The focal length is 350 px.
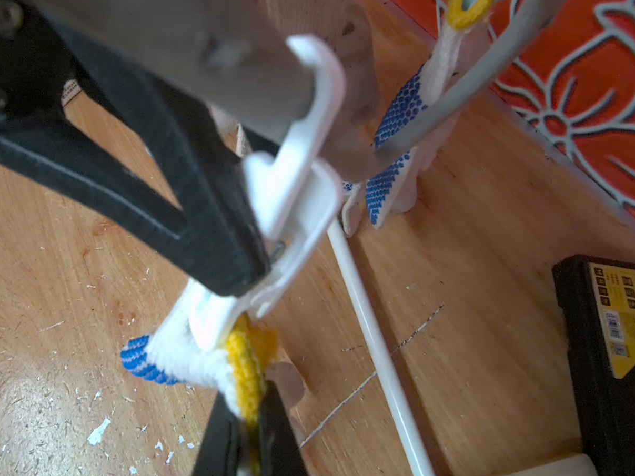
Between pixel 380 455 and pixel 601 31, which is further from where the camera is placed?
pixel 601 31

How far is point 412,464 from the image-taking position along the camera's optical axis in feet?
0.912

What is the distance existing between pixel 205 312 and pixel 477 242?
320mm

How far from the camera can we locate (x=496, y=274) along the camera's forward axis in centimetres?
34.7

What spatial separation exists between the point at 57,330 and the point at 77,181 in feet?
0.955

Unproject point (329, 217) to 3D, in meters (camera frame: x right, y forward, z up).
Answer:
(0.002, 0.082, 0.005)

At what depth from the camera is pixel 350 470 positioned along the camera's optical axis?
279 millimetres

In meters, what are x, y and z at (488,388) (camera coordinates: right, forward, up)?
(0.124, 0.312, -0.104)

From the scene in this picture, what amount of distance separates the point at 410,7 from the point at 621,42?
228 millimetres

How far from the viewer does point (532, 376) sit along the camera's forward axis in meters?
0.319

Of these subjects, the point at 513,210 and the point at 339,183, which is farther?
the point at 513,210

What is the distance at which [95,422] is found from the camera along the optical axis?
0.262 metres

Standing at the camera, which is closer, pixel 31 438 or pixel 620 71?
pixel 31 438

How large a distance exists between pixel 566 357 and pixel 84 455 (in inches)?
14.84

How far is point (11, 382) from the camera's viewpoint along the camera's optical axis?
0.261 meters

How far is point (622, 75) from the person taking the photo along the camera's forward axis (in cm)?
35.3

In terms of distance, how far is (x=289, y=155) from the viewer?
0.066m
